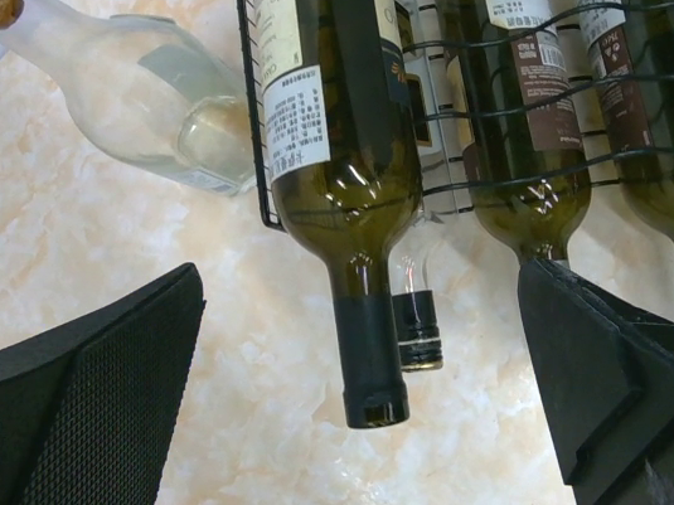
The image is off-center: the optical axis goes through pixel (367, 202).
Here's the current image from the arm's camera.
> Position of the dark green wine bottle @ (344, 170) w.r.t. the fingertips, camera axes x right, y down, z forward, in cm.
(-1.0, -3.4, 9.4)
